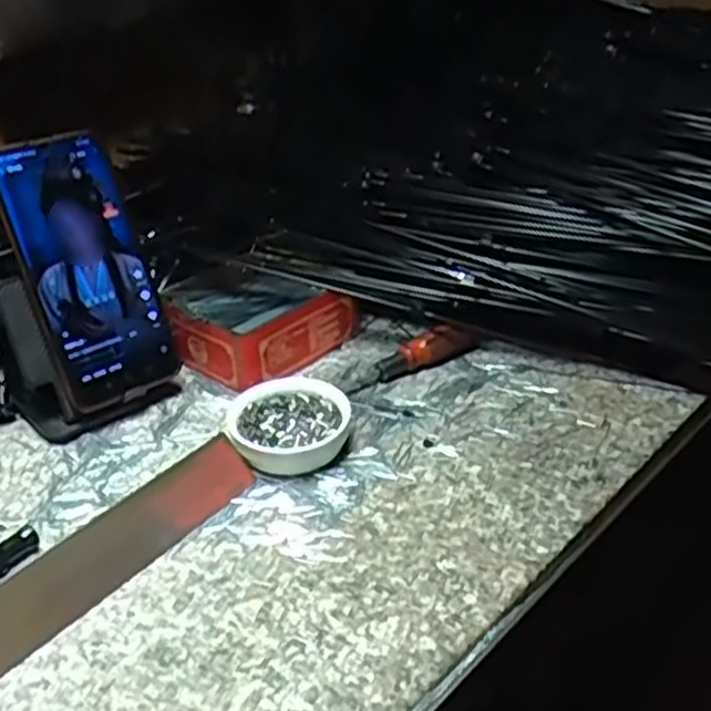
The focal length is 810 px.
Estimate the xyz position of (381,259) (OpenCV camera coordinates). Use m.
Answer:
(0.019, -0.070, 0.587)

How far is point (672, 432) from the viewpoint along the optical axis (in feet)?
1.639

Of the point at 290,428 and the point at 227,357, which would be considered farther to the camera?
the point at 227,357

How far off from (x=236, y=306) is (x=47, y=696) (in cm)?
31.8

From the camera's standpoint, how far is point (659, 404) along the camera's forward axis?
20.63 inches

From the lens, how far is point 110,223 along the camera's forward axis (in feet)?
1.743

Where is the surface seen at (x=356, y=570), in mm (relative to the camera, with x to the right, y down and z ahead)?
(0, 109, 407)

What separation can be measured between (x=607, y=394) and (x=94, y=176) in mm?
363

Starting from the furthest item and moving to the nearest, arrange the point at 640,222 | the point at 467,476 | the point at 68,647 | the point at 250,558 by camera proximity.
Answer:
the point at 640,222 > the point at 467,476 > the point at 250,558 > the point at 68,647

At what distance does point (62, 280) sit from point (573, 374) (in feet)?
1.127

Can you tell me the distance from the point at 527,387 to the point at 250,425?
0.190m

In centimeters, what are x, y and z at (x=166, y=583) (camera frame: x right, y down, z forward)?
(-9.5, 11.5, 40.5)

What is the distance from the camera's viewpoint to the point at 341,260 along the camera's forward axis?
59.4cm

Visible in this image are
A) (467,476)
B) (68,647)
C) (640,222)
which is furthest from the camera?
(640,222)

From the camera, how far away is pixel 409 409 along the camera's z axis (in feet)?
1.744

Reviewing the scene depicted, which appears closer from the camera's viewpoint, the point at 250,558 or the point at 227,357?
the point at 250,558

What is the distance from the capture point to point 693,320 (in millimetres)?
521

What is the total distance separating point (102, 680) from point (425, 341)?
0.305 metres

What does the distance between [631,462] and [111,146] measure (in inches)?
20.59

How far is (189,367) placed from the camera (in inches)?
22.75

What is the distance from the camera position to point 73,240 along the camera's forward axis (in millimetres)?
510

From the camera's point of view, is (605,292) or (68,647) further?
(605,292)

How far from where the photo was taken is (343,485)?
466 mm
